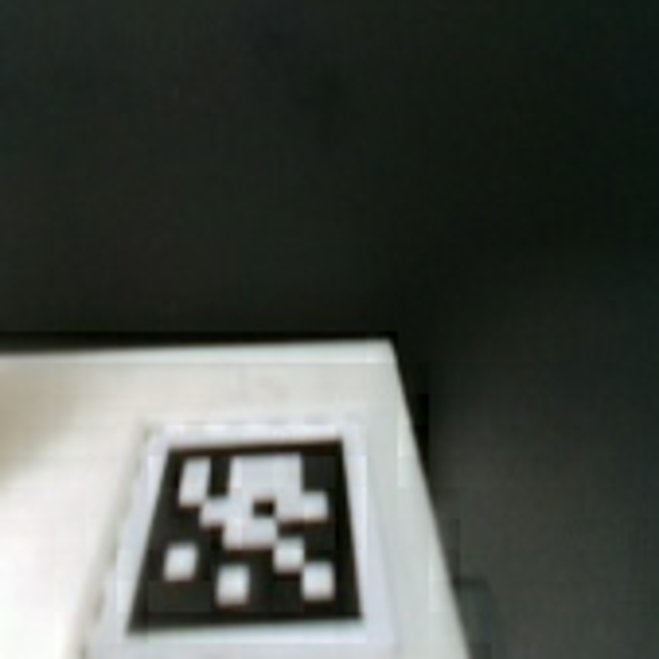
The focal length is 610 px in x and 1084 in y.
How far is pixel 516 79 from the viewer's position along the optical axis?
3.46 inches

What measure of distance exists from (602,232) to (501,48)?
0.022 metres

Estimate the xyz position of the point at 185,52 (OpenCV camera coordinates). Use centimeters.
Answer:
(-2.0, -2.2, 8.5)

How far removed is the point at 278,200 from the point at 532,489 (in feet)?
0.156

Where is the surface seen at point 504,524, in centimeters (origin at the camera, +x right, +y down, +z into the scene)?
(2.8, 1.7, 10.0)

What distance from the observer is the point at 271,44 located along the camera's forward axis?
8.5 centimetres

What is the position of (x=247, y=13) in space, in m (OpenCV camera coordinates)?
(-0.011, -0.025, 0.084)

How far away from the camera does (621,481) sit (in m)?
0.100

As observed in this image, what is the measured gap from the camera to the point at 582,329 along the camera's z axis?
95mm

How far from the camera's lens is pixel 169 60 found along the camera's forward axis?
0.085 meters

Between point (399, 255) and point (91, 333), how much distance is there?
46mm

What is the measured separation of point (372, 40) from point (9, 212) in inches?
2.11

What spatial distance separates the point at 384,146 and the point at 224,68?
0.077 feet

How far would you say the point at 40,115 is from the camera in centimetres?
8.5

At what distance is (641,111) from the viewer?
0.294 feet

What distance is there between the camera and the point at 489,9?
86 mm

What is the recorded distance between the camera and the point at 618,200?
0.301ft

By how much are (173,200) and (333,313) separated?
2.5 cm
